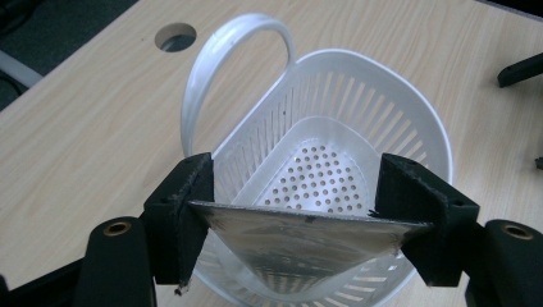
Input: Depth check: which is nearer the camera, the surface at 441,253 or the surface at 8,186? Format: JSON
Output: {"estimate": "surface at 441,253"}
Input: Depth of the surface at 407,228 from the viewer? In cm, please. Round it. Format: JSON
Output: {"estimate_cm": 7}
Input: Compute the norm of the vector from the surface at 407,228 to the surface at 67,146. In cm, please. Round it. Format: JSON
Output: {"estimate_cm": 30}
